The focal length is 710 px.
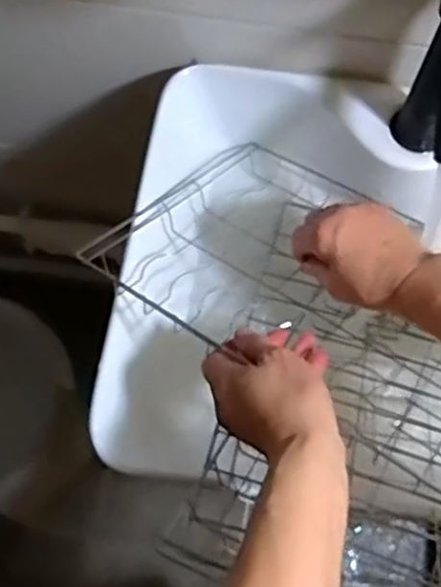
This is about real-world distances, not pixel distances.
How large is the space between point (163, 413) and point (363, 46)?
0.372 metres

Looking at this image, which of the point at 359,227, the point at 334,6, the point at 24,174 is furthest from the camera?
the point at 24,174

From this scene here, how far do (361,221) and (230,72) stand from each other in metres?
0.211

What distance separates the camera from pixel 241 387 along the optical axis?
475 millimetres

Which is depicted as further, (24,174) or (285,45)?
(24,174)

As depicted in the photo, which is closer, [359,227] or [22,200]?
[359,227]

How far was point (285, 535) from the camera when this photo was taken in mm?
387

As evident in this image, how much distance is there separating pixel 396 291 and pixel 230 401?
145 mm

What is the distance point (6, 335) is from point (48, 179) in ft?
0.856

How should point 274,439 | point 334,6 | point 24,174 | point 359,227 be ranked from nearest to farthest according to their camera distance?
point 274,439 → point 359,227 → point 334,6 → point 24,174

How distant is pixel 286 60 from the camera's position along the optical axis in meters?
0.641

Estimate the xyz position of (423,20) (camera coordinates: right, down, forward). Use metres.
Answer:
(0.172, -0.231, 0.566)

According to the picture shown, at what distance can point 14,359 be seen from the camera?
1.167m

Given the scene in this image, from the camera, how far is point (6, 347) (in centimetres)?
115.6

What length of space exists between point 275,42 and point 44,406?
0.782 m

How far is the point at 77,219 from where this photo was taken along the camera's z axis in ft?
3.555

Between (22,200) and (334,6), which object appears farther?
(22,200)

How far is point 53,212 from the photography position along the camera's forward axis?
1.075 metres

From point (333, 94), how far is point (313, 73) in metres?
0.028

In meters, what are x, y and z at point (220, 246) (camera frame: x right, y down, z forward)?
(0.001, -0.046, 0.669)

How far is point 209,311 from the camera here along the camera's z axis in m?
0.701

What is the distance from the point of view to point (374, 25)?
1.940 ft

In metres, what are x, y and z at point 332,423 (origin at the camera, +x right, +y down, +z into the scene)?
(0.069, 0.077, 0.445)
